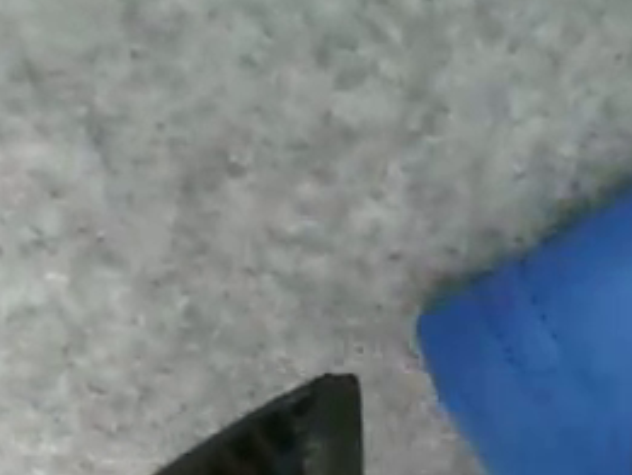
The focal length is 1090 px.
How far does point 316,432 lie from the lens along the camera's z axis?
0.120m

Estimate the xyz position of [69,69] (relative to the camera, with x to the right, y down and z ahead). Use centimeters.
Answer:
(-2.8, -2.0, 13.0)

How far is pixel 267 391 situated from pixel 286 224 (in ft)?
0.089

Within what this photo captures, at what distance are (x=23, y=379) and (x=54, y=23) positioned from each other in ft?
0.179

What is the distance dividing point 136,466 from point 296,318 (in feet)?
0.122

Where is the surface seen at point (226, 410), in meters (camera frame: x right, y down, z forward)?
(-0.012, 0.024, 0.154)

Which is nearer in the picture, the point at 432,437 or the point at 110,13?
the point at 110,13

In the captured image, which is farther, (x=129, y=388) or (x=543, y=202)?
(x=129, y=388)

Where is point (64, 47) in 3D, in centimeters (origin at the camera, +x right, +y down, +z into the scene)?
(-2.9, -2.2, 12.8)

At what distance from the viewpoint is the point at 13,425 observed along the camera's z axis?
162 mm

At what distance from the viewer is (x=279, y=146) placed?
0.131 meters

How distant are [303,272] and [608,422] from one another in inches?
1.69

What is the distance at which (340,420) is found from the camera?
12.4 centimetres

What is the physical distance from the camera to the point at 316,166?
132 millimetres

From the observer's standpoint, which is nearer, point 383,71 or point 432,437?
point 383,71

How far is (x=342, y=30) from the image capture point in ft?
0.401

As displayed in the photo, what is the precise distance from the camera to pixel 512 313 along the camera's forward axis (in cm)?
13.3

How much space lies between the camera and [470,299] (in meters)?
0.135

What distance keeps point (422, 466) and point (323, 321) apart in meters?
0.027

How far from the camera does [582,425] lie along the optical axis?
0.136 meters

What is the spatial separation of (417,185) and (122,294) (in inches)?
1.69
